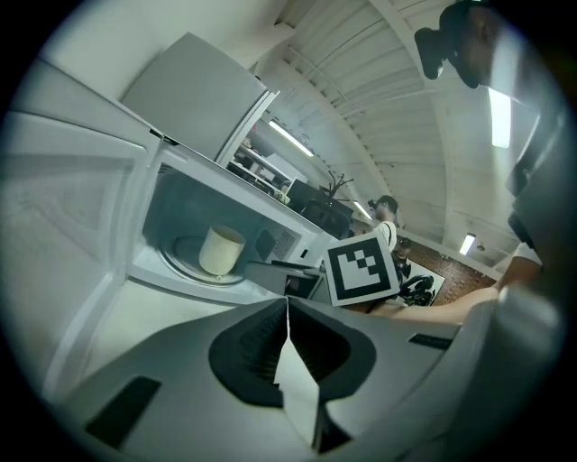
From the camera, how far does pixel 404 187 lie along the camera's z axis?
97.04 inches

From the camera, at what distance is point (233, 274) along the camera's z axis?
0.322 metres

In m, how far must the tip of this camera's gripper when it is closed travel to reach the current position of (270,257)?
0.257

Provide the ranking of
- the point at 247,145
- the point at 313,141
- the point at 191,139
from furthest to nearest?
the point at 313,141
the point at 247,145
the point at 191,139

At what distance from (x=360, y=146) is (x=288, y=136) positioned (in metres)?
1.431

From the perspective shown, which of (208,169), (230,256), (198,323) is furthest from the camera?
(230,256)

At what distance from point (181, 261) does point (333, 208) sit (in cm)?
71.1

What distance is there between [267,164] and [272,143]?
0.719 meters

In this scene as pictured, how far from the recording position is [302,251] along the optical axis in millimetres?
309

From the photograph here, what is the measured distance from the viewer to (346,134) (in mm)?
2008

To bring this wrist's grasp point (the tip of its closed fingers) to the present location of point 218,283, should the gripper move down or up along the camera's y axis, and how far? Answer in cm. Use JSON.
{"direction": "down", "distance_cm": 6.6}

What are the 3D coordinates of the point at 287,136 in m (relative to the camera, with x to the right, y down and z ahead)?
(-0.051, -1.916, 2.504)

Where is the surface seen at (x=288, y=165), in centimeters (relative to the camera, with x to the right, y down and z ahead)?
(-4.8, -196.4, 398.0)

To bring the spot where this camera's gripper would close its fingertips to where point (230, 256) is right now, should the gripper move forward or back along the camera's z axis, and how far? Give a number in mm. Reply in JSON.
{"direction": "forward", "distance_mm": 172}

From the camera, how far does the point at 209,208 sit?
0.409 m

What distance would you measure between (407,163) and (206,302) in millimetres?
3123

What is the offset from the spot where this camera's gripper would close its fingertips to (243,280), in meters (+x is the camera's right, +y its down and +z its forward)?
(-0.124, 0.077, 0.214)

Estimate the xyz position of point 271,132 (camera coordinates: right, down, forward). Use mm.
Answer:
(-451, -2458, 3010)

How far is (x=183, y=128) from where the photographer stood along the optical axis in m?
0.380

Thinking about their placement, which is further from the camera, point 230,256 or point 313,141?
point 313,141

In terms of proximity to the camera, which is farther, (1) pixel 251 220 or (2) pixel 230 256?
(1) pixel 251 220

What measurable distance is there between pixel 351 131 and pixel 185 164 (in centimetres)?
276.0

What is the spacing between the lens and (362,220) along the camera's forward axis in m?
4.355

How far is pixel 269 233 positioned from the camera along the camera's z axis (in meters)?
0.417

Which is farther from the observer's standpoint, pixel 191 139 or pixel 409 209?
pixel 409 209

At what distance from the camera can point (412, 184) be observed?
86.73 inches

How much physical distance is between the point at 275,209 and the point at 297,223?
5.5cm
